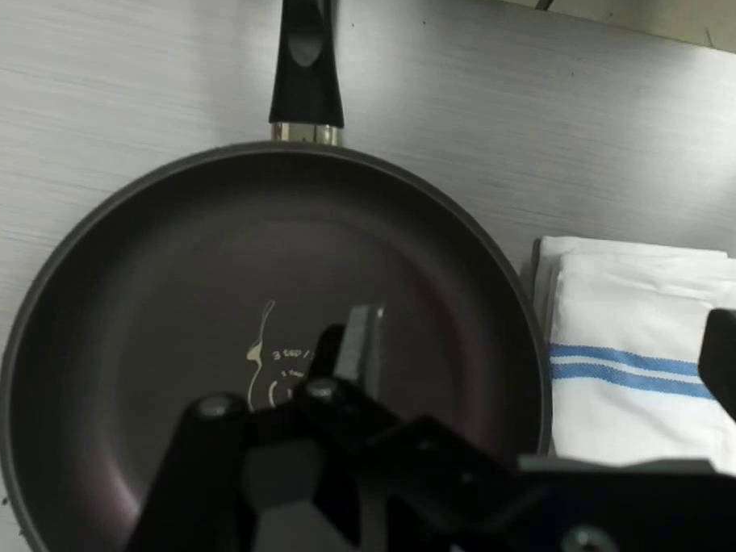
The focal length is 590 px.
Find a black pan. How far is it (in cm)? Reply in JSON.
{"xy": [266, 234], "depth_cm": 39.2}
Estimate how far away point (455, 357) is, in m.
0.411
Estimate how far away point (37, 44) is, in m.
0.381
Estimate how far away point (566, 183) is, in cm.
41.1
